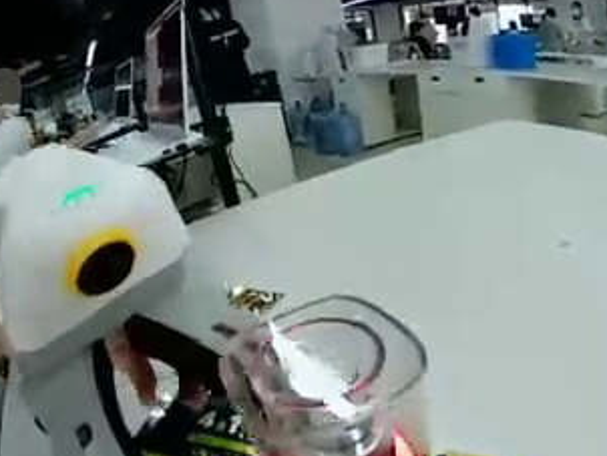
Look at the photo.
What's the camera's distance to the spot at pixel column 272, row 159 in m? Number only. 2.23
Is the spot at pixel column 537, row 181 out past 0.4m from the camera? yes
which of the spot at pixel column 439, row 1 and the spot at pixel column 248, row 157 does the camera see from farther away spot at pixel column 439, row 1
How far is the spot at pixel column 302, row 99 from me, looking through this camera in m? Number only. 4.47
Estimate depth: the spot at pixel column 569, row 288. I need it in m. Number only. 0.33
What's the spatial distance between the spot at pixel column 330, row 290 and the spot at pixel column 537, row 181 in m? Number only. 0.40
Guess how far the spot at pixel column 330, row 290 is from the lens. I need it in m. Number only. 0.42
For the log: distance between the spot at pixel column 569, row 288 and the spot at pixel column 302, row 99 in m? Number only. 4.39
